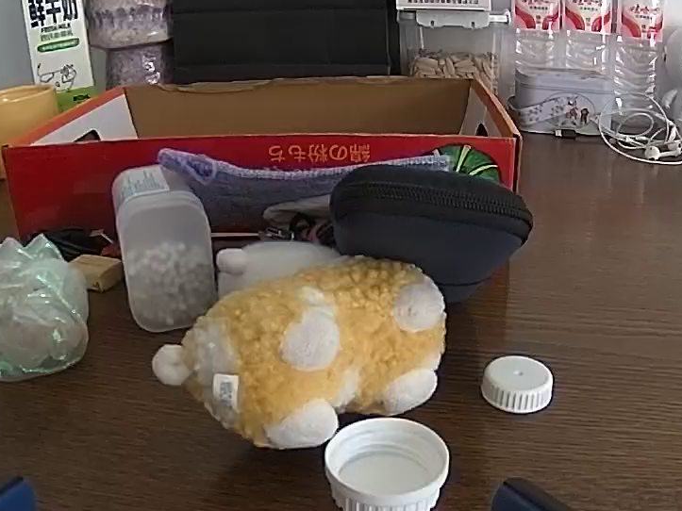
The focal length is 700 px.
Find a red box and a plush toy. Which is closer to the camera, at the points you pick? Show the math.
Red box: pixel (62, 166), depth ~ 42.7 cm
Plush toy: pixel (288, 354), depth ~ 21.9 cm
Depths: 21.9 < 42.7
Closer: plush toy
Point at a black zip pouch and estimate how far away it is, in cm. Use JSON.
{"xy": [455, 226], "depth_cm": 23.0}
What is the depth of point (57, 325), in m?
0.296
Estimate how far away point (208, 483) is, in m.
0.244
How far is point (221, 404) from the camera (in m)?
0.225
